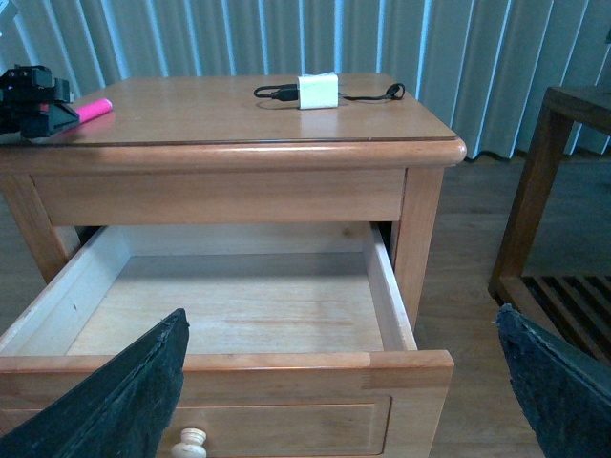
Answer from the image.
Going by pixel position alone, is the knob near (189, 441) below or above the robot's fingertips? below
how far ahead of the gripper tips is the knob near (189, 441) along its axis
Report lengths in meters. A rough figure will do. 0.09 meters
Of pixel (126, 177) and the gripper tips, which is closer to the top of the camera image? pixel (126, 177)
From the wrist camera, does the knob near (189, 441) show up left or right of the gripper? left
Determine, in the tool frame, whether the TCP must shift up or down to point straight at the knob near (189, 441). down
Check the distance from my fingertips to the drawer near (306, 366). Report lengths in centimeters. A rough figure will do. 16 centimeters
